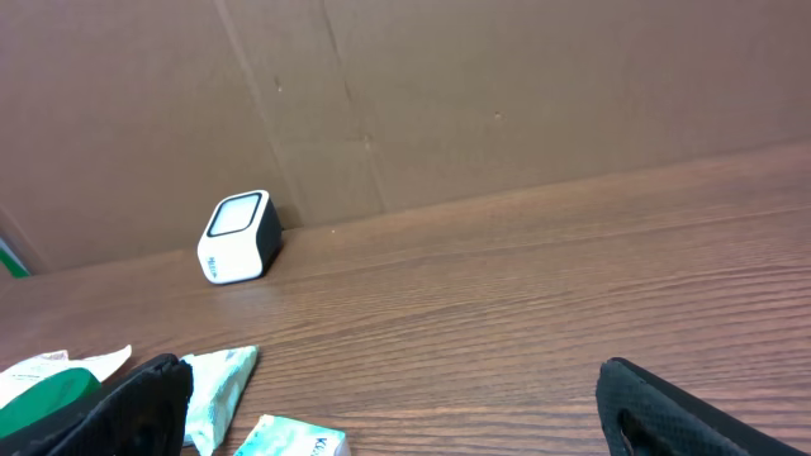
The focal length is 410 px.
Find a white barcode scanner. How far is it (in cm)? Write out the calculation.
Position in the image: (241, 241)
Opposite edges: (198, 248), (281, 227)
Apparent span = sqrt((281 - 198)**2 + (248 - 227)**2) = 86 px
Physical span ~ 12.0 cm
Distance = focal length * physical span / apparent span = 410 * 12.0 / 86 = 57.2 cm
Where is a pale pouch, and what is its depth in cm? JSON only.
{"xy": [283, 436], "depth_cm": 28.0}
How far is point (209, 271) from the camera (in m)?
0.566
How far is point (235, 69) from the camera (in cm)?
59.4
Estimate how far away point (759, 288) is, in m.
0.327
